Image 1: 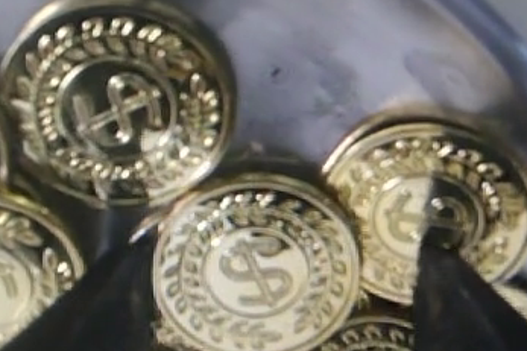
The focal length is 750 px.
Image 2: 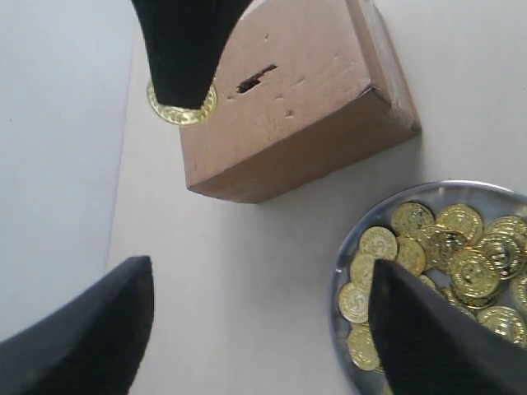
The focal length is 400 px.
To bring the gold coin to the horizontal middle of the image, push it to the left.
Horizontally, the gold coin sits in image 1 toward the left.
